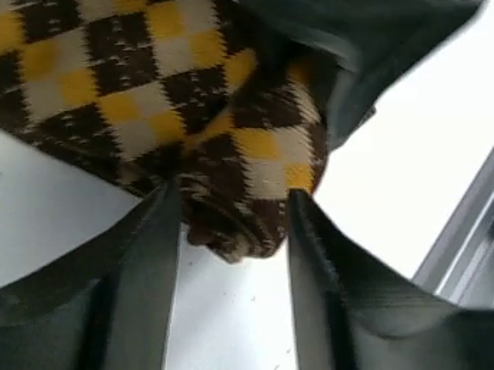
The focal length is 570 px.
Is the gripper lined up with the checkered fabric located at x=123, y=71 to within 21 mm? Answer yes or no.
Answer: no
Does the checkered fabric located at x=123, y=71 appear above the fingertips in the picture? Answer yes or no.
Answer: yes
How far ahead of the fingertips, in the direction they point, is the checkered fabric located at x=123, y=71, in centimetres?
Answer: about 5.0 cm
